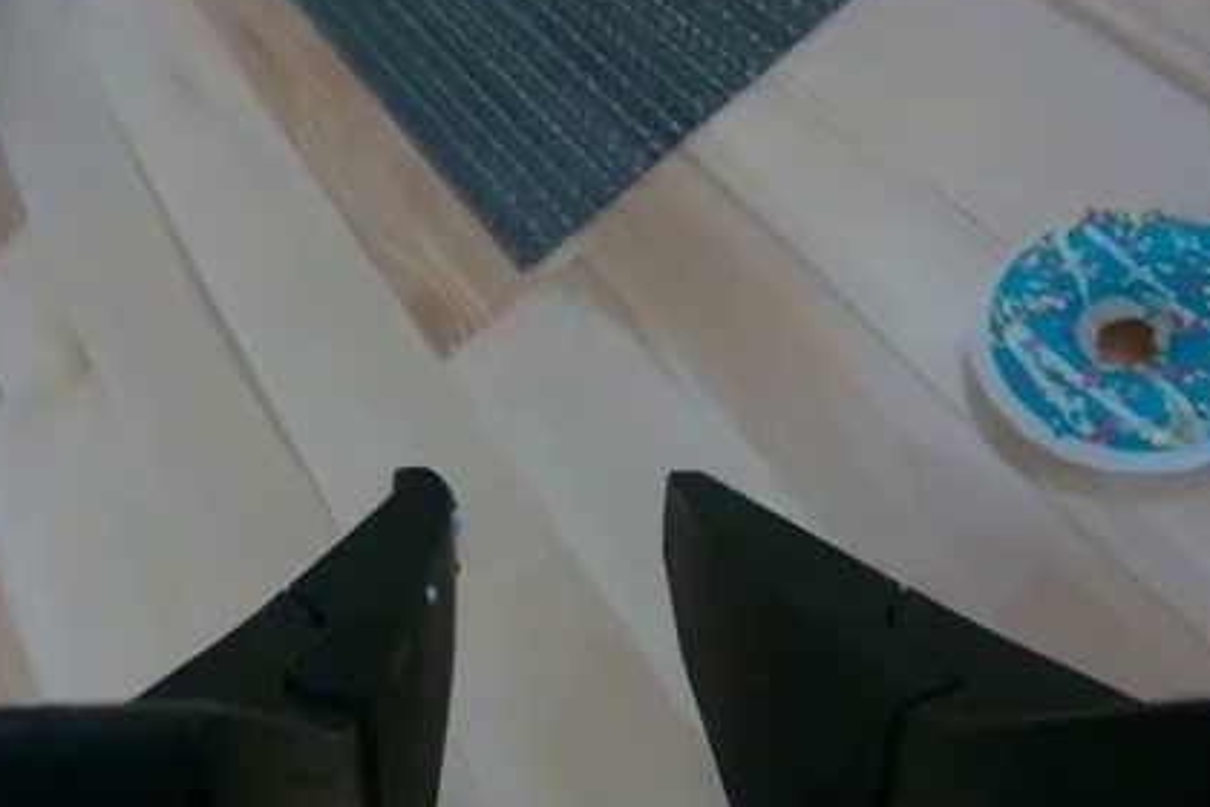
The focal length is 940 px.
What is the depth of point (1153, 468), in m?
0.155
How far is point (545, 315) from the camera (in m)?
0.225
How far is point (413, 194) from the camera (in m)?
0.253
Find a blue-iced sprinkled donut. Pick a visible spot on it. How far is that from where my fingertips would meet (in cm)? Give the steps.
Where the fingertips would meet: pixel (563, 505), depth ~ 10.9 cm
Blue-iced sprinkled donut: pixel (1156, 410), depth ~ 15.3 cm
Ahead = object depth - fingertip depth = 15.3 - 10.9 = 4.4 cm
Right of the fingertips ~ 10.2 cm
Down from the fingertips ~ -0.8 cm
Distance = sqrt(ahead**2 + right**2 + down**2) = sqrt(4.4**2 + 10.2**2 + (-0.8)**2) = 11.1 cm
